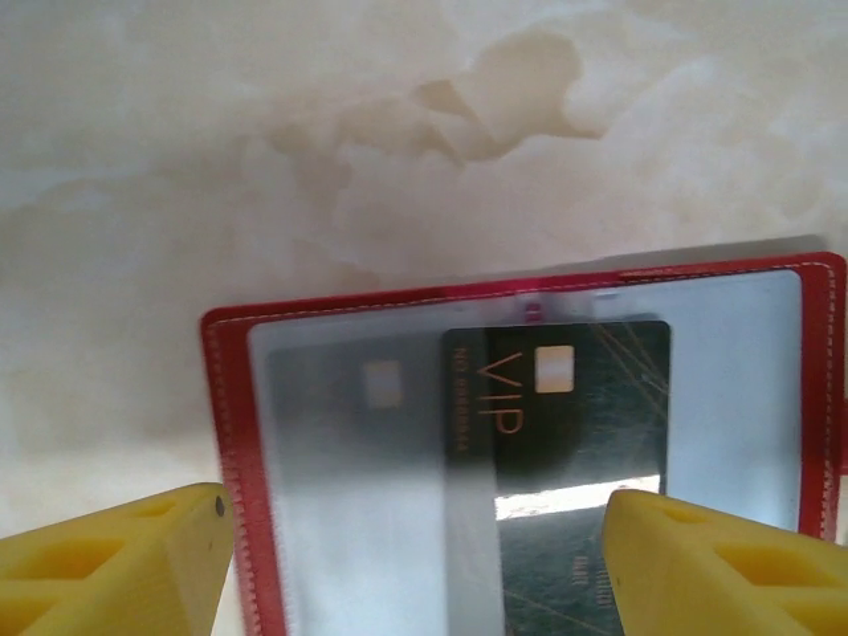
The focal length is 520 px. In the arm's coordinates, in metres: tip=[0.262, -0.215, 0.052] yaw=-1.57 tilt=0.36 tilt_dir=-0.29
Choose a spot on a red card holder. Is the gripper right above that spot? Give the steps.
Red card holder: pixel (530, 298)
Where the gripper would land: (403, 440)
Error right in the image: about 0.031 m
Error up in the image: about 0.036 m
Image right, in the arm's axes = (cos(yaw), sin(yaw)) = (cos(-1.57), sin(-1.57)) = (0.001, -1.000)
Image up, in the arm's axes = (-sin(yaw), cos(yaw)) = (1.000, 0.001)
Move = error right * image right + error up * image up = 0.031 * (0.001, -1.000) + 0.036 * (1.000, 0.001) = (0.036, -0.031) m
Target = tip + move = (0.262, -0.215) + (0.036, -0.031) = (0.298, -0.246) m
Distance to move = sqrt(0.036^2 + (-0.031)^2) = 0.048 m
Lined up (within 0.02 m)? 0.048 >= 0.02, so no
